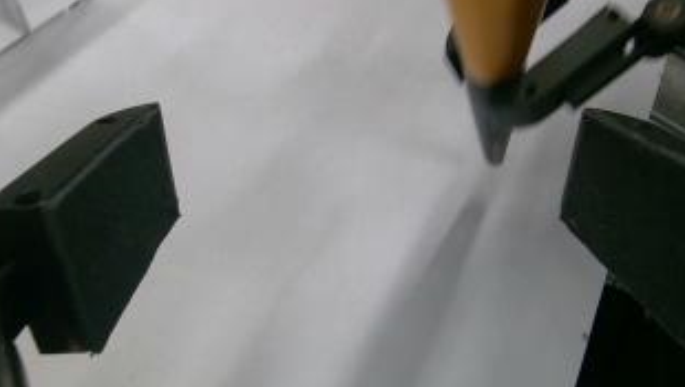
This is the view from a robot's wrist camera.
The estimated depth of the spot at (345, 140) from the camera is 23.3 centimeters.
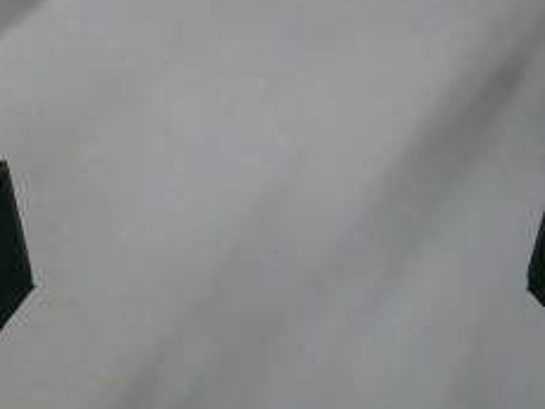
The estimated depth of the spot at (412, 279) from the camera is 18.4 centimeters.
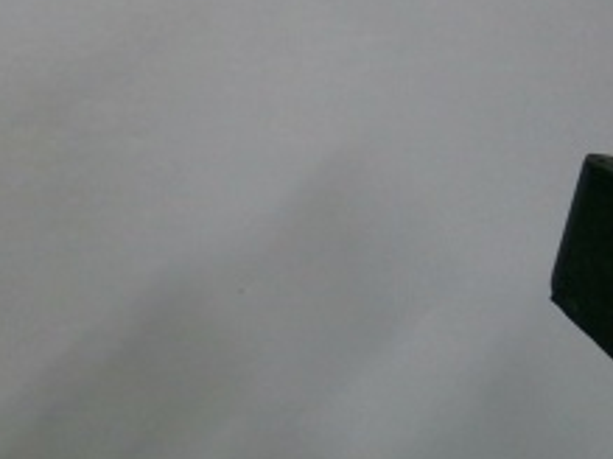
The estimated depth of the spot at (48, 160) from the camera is 14.9 centimeters.
